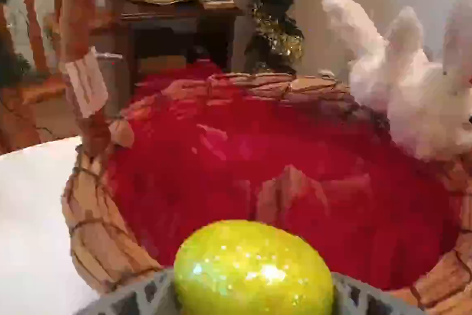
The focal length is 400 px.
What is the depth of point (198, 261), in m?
0.106
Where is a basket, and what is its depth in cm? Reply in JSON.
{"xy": [466, 249], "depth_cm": 18.5}
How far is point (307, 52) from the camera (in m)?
1.430
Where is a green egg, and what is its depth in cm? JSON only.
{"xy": [254, 297], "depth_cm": 9.3}
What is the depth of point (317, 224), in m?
0.228
